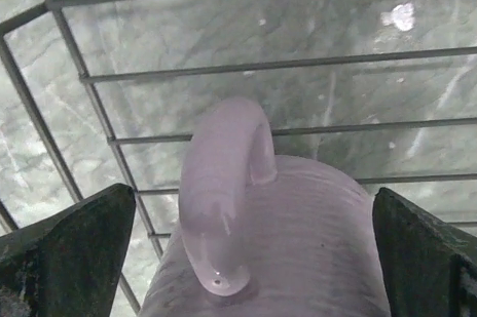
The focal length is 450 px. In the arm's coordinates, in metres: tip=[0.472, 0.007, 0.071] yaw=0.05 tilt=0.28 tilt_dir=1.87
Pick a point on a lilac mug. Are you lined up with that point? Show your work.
Lilac mug: at (265, 310)
Spot straight below the gripper: (251, 193)
Offset right in the picture ≈ 0.009 m
Offset up in the picture ≈ -0.006 m
Picture right, in the arm's axes = (cos(yaw), sin(yaw)) = (cos(0.05), sin(0.05)) = (0.999, 0.050)
Picture up, in the arm's axes = (-sin(yaw), cos(yaw)) = (-0.050, 0.999)
Move = offset right × picture right + offset up × picture up = 0.009 × (0.999, 0.050) + (-0.006) × (-0.050, 0.999) = (0.009, -0.006) m
Target = tip + move = (0.472, 0.007) + (0.009, -0.006) = (0.481, 0.001) m
Length of the move = √(0.009² + (-0.006)²) = 0.011 m
Lined up (within 0.02 m)? 0.011 < 0.02, so yes
